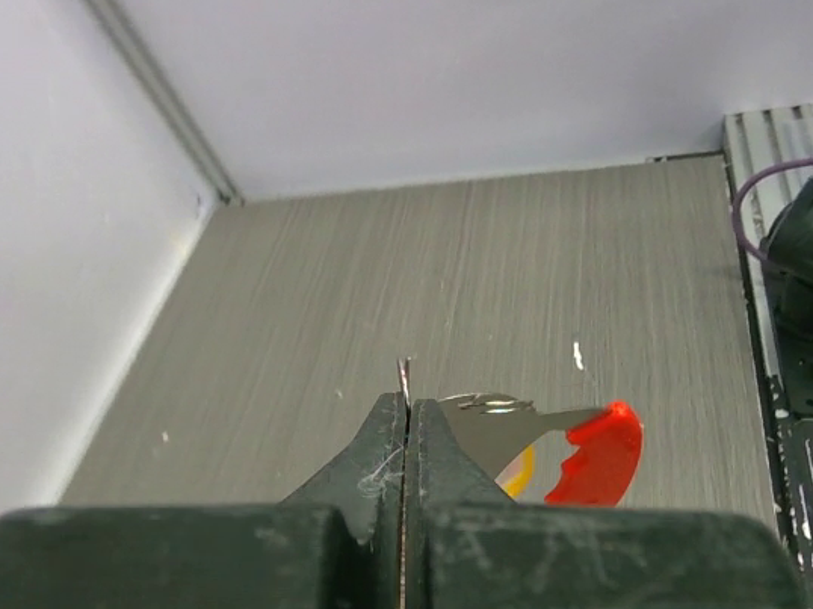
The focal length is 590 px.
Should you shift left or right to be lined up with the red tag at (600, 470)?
right
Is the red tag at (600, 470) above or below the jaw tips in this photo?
below
